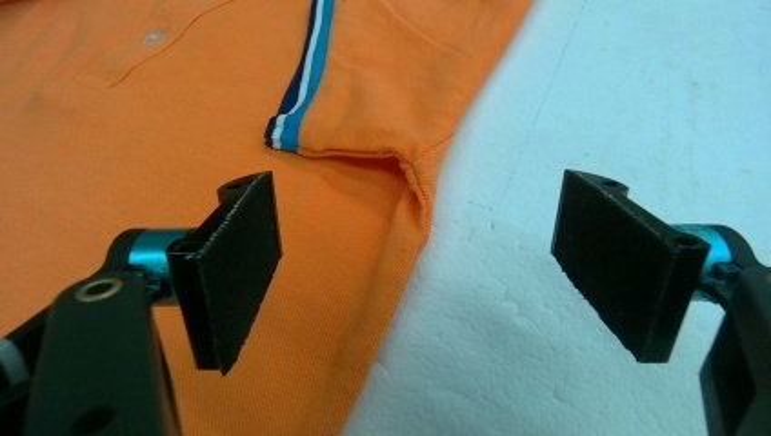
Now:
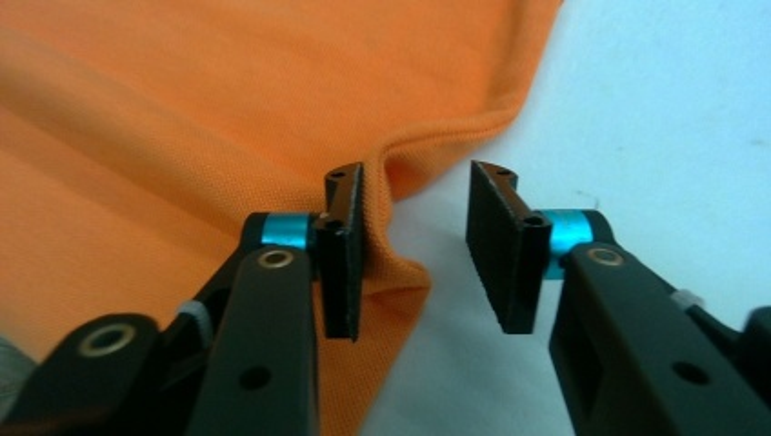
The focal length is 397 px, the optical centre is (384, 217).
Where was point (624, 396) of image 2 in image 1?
on the gripper
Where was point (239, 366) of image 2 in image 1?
on the gripper
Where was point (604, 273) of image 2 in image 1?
on the gripper
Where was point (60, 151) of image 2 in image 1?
out of view
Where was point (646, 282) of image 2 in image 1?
on the gripper
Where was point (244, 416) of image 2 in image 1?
on the gripper
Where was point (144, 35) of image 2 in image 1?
out of view
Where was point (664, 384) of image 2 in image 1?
on the gripper
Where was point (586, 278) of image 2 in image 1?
on the gripper
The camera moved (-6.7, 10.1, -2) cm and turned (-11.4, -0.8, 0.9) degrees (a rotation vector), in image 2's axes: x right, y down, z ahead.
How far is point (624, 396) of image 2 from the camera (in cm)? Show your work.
Match in image 1: it moves with the camera, so can't triangulate
Depth ≈ 5.5 cm
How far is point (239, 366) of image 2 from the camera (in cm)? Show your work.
Match in image 1: it moves with the camera, so can't triangulate
Depth ≈ 5.3 cm
